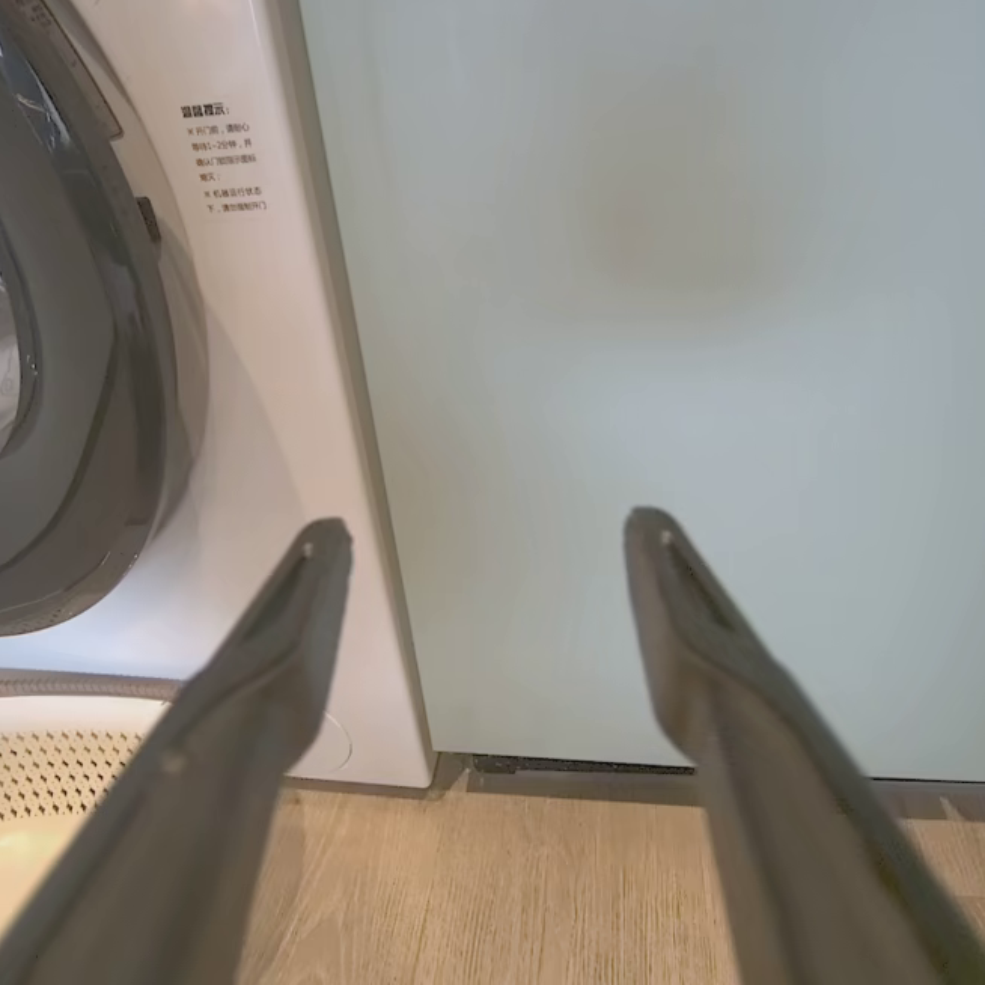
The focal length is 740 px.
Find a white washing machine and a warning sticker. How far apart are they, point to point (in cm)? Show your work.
White washing machine: pixel (54, 71), depth: about 28.1 cm
Warning sticker: pixel (223, 146), depth: about 32.1 cm
Offset in the image plane: about 5.5 cm
Depth offset = 32.1 - 28.1 = 4.0 cm
Distance = sqrt(offset in the image plane^2 + depth offset^2) = sqrt(5.5^2 + 4.0^2) = 6.8 cm
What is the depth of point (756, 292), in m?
0.334
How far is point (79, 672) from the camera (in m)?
0.563
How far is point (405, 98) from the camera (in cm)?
30.3
